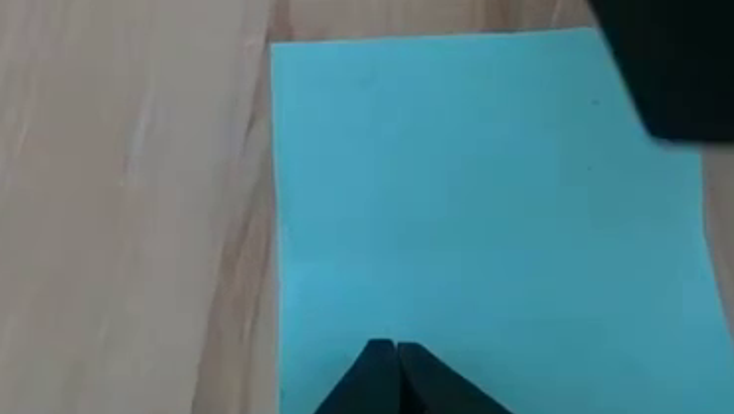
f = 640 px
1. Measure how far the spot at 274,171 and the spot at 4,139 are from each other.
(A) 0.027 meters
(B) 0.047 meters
(B) 0.047 meters
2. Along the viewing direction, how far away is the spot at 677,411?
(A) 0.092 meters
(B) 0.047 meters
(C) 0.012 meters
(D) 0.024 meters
(A) 0.092 meters
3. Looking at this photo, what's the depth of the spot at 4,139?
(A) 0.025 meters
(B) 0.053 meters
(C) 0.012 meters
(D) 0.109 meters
(D) 0.109 meters
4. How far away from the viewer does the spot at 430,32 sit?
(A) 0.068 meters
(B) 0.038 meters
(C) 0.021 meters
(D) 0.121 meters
(D) 0.121 meters
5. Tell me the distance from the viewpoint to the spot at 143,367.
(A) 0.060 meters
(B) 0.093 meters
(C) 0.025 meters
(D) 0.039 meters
(B) 0.093 meters
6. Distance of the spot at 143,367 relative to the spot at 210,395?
0.011 meters
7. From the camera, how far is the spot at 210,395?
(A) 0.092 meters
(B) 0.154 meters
(A) 0.092 meters
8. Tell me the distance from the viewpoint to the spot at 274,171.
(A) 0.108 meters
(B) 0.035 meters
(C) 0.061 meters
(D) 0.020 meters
(A) 0.108 meters
